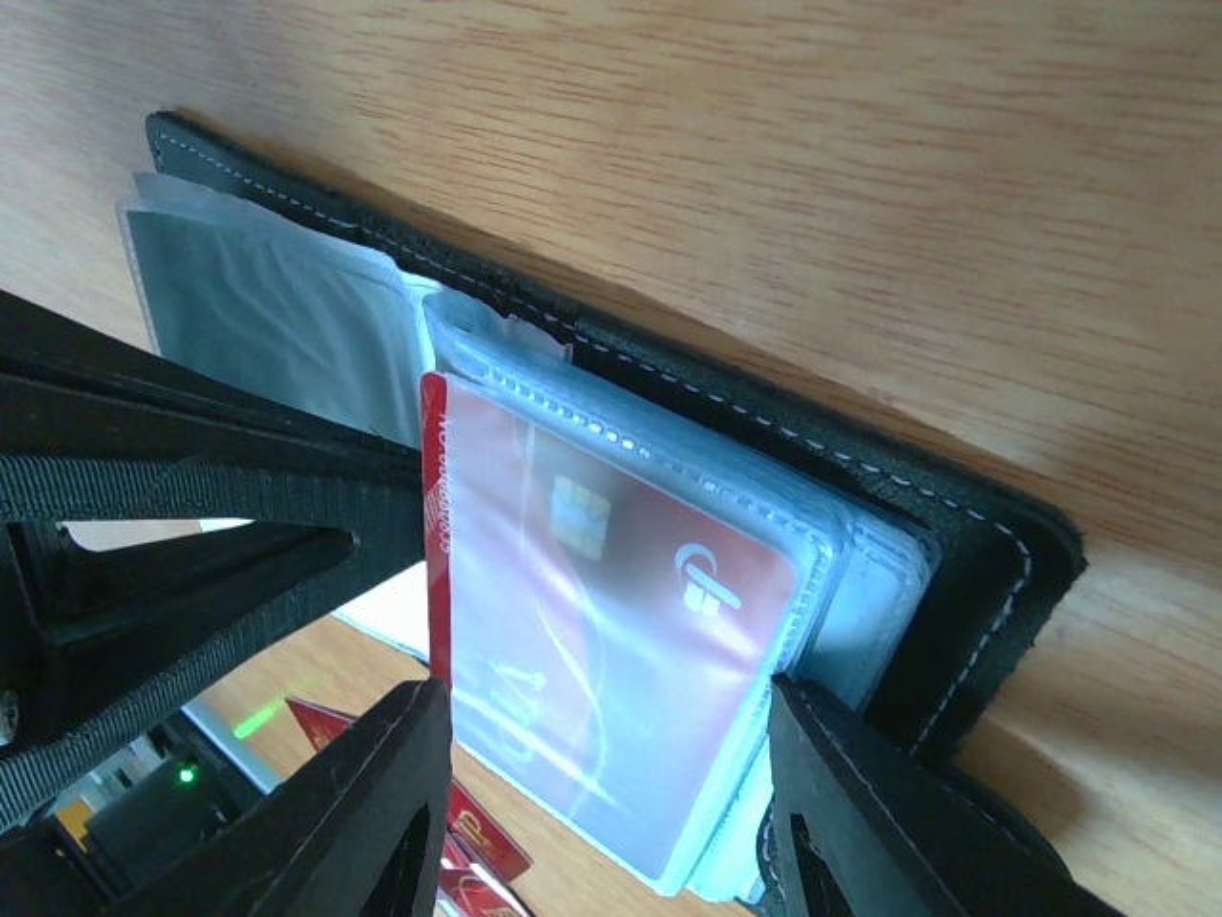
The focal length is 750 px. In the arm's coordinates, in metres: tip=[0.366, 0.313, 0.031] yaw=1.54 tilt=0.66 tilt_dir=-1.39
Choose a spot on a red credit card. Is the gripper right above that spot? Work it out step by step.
Red credit card: pixel (608, 619)
Where the gripper would land: (653, 672)
Offset right in the picture ≈ -0.007 m
Offset up in the picture ≈ 0.006 m
Picture right, in the arm's axes = (cos(yaw), sin(yaw)) = (cos(1.54), sin(1.54)) = (0.031, 1.000)
Picture up, in the arm's axes = (-sin(yaw), cos(yaw)) = (-1.000, 0.031)
Move = offset right * picture right + offset up * picture up = -0.007 * (0.031, 1.000) + 0.006 * (-1.000, 0.031) = (-0.006, -0.007) m
New position = tip + move = (0.366, 0.313) + (-0.006, -0.007) = (0.360, 0.306) m
Distance to move = sqrt((-0.006)^2 + (-0.007)^2) = 0.009 m
Lined up (within 0.02 m)? 0.009 < 0.02, so yes
